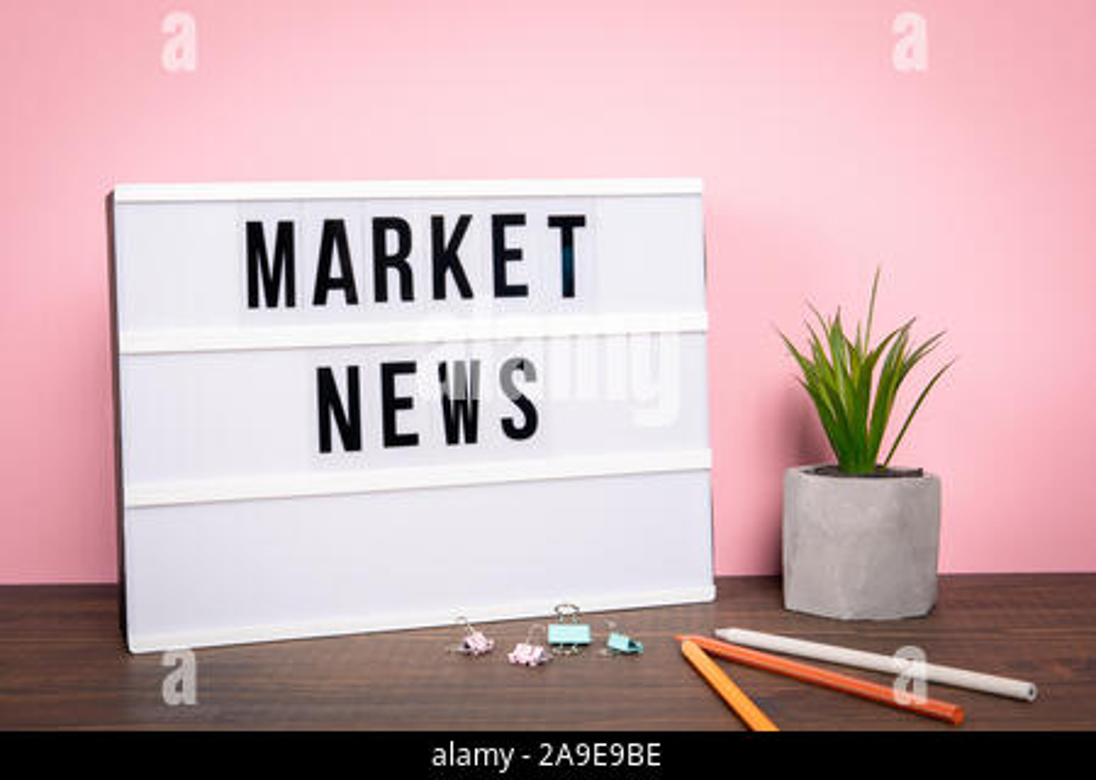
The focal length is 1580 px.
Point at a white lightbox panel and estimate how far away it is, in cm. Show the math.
Position in the image: (429, 498)
Opposite edges: (122, 439), (702, 391)
Span in the image = √((702 − 122)² + (439 − 391)²) = 582 px
Real span ≈ 31.2 cm
Distance from the camera = focal length × real span / span in the image = 1580 × 31.2 / 582 = 84.7 cm
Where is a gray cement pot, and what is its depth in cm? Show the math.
Position in the image: (860, 544)
Opposite edges: (785, 535), (936, 554)
Span in the image = √((936 − 785)² + (554 − 535)²) = 152 px
Real span ≈ 8.1 cm
Distance from the camera = focal length × real span / span in the image = 1580 × 8.1 / 152 = 84.2 cm
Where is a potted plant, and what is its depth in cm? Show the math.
Position in the image: (863, 491)
Opposite edges: (860, 617), (875, 274)
Span in the image = √((875 − 860)² + (617 − 274)²) = 343 px
Real span ≈ 18.4 cm
Distance from the camera = focal length × real span / span in the image = 1580 × 18.4 / 343 = 84.8 cm
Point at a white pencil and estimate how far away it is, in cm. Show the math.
Position in the image: (880, 664)
Opposite edges: (717, 632), (1036, 693)
Span in the image = √((1036 − 717)² + (693 − 632)²) = 325 px
Real span ≈ 15.0 cm
Distance from the camera = focal length × real span / span in the image = 1580 × 15.0 / 325 = 72.9 cm
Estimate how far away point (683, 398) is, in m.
0.885
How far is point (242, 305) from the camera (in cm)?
83.0
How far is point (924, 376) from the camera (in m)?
0.945
